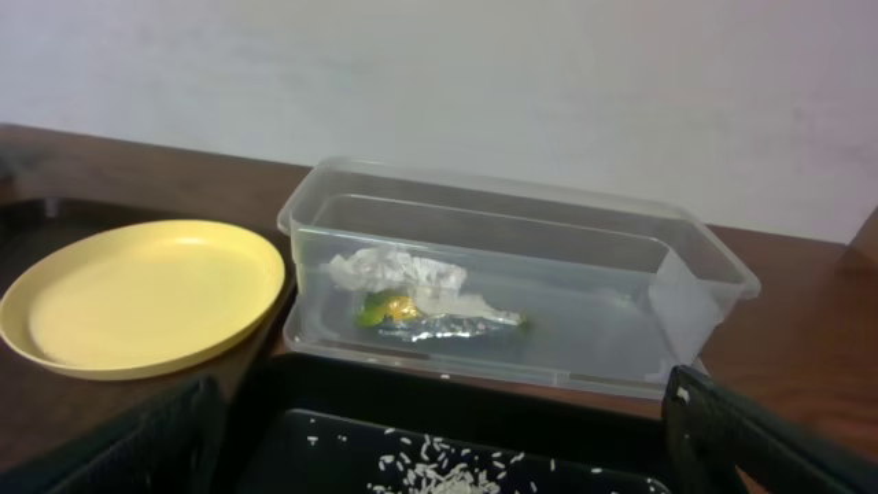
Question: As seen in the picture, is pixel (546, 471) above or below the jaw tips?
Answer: Below.

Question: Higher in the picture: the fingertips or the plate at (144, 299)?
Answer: The plate at (144, 299).

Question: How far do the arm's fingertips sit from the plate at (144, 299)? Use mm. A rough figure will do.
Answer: 337 mm.

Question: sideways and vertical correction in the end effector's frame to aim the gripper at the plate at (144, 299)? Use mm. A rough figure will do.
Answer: 228 mm left / 110 mm down.

